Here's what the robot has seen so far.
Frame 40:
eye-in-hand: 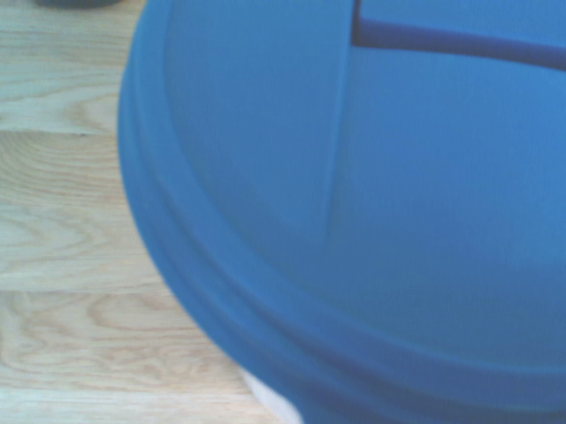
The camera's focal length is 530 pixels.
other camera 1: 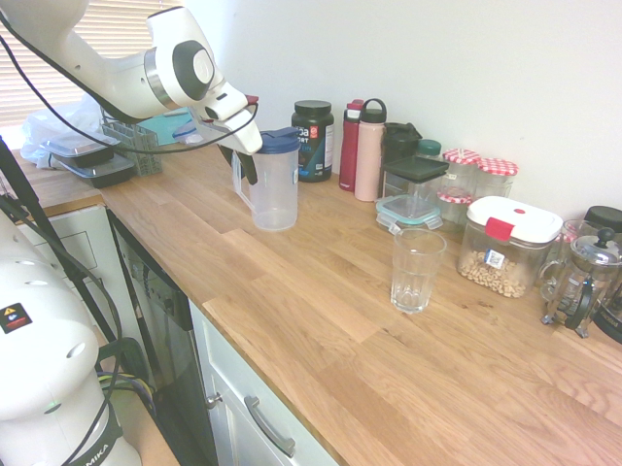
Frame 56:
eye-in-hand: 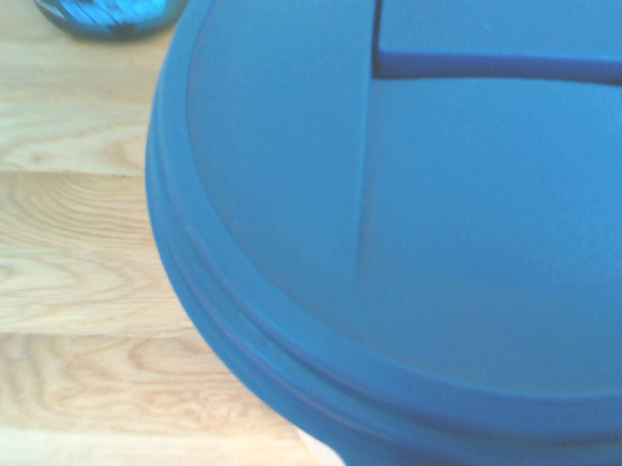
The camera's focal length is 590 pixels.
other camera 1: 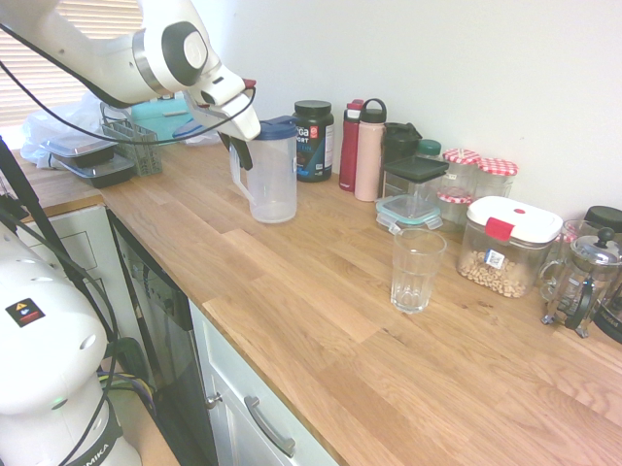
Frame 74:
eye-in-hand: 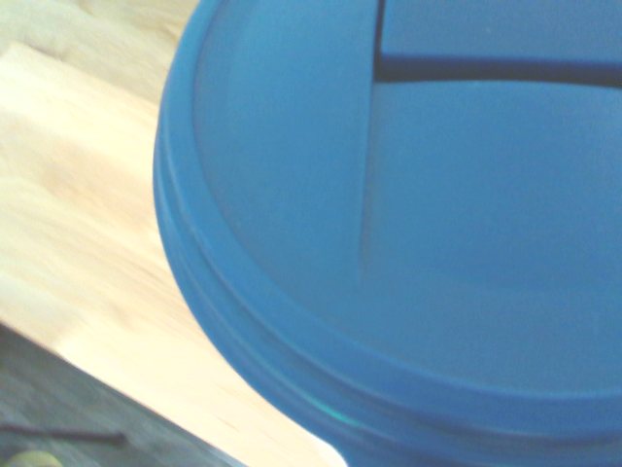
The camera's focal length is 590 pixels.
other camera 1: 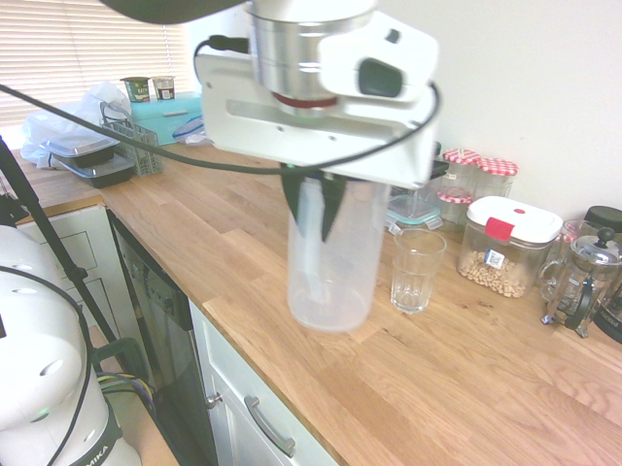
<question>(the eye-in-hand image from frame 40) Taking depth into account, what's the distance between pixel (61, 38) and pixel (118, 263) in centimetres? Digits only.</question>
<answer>16.4</answer>
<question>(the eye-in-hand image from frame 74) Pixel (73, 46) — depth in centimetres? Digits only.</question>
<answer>49.1</answer>
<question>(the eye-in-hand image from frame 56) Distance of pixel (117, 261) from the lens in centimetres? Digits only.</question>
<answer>32.6</answer>
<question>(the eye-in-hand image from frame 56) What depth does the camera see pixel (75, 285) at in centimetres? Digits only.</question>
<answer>32.0</answer>
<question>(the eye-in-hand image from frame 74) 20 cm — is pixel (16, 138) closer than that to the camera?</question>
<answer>No.</answer>
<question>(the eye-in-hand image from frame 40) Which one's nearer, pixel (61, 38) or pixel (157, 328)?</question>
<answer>pixel (157, 328)</answer>
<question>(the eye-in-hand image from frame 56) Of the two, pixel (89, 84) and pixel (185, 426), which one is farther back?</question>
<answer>pixel (89, 84)</answer>
